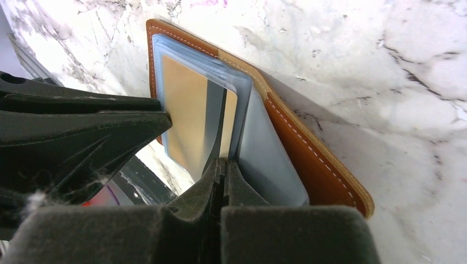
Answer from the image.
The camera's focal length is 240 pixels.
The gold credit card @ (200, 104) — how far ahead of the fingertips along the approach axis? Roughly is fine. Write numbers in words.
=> two centimetres
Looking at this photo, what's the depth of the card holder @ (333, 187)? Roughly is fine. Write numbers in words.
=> ten centimetres
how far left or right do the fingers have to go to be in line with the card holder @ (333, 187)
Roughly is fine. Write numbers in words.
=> five centimetres to the right
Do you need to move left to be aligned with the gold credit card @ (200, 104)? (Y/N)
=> Y
